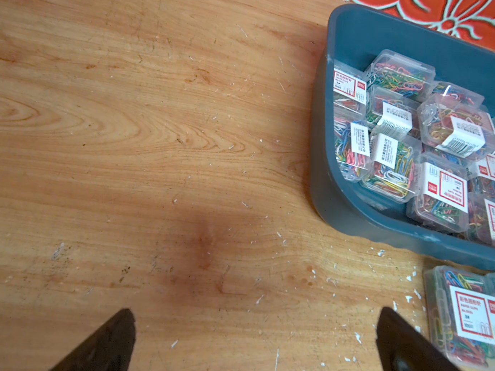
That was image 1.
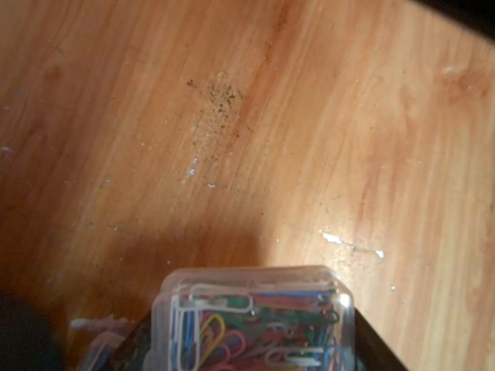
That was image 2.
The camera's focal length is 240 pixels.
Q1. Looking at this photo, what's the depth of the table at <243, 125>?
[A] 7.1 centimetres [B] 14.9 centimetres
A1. [B]

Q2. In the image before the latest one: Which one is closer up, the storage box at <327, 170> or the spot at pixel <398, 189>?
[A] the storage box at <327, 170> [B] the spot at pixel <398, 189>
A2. [A]

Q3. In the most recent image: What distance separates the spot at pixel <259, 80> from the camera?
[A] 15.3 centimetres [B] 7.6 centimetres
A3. [A]

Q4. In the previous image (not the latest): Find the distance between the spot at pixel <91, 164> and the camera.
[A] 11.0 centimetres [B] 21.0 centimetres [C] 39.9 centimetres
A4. [B]

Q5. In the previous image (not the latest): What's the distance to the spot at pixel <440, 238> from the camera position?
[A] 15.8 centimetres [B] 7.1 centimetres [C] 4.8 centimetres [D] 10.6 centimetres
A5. [A]

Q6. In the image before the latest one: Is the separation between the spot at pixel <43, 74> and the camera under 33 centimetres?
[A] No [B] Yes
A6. [B]

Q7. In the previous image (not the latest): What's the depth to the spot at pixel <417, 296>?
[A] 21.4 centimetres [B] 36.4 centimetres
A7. [A]

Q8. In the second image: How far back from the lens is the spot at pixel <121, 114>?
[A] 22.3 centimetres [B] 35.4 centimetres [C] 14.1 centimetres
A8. [C]

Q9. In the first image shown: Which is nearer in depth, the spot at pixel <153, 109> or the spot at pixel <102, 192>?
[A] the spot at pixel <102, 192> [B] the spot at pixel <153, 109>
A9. [A]

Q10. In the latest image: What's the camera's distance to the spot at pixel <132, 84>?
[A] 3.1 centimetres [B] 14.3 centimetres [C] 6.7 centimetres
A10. [B]

